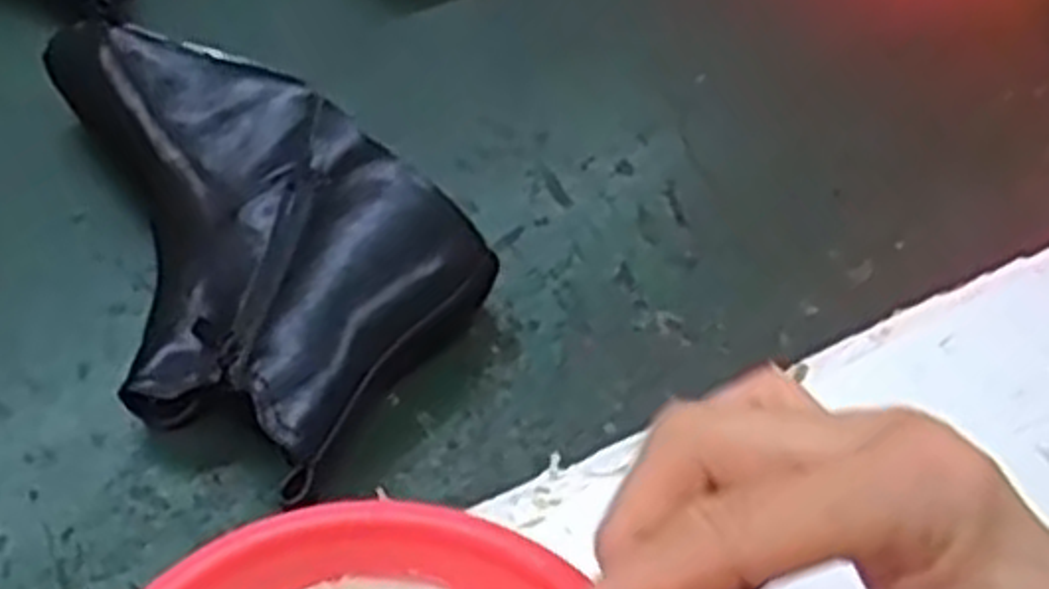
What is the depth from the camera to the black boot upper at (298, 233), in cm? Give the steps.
Edge pixels: (55, 32), (445, 343)
Actual size across the view ≈ 22.6 cm
Apparent size = √((445 − 55)² + (343 − 32)²) = 499 px
Focal length ≈ 1260 px
Distance = focal length × actual size ÷ apparent size = 1260 × 22.6 ÷ 499 = 57.1 cm
